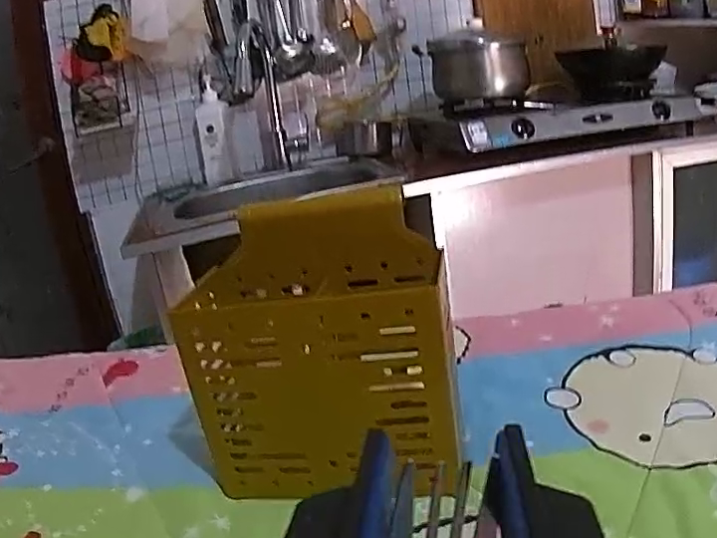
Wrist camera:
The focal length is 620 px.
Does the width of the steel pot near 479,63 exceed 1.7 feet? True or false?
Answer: false
